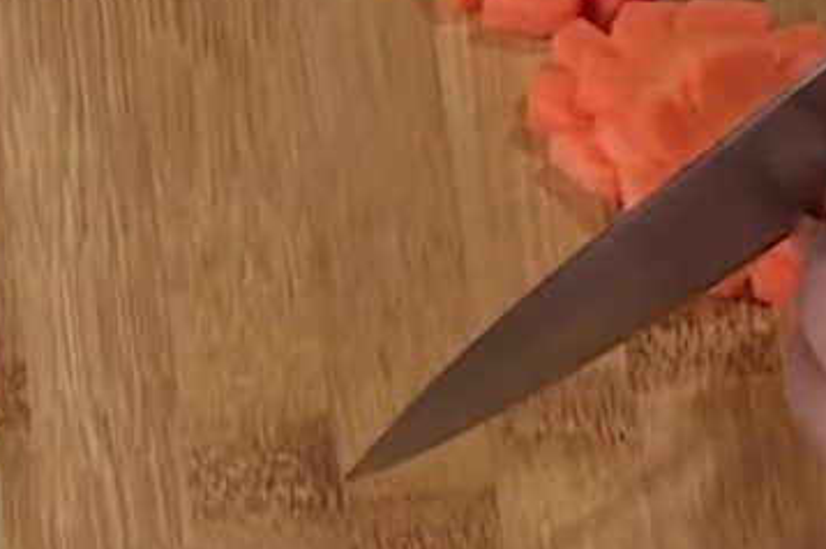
Operator: Estimate the real-world distance between the point at (19, 397) and the orange carrot slice @ (667, 102). I need it in cm. Round it.
Robot: The distance is about 12 cm.
Operator: Is distance camera to the orange carrot slice @ (667, 102) smaller than 43 cm?
Robot: no
Operator: From this vantage point, how far off is the point at (691, 487)? I need it in cm. Round it.
Robot: 78 cm or so.
Operator: Distance of the point at (208, 432) from the lens? I need it in cm. Round it.
Robot: I'd say 77 cm.
Operator: Would the point at (19, 397) be more than 60 cm from the camera in this shot?
Robot: yes
Operator: Depth to the point at (566, 121), please. I need it in cm. Round it.
Robot: Estimated at 80 cm.
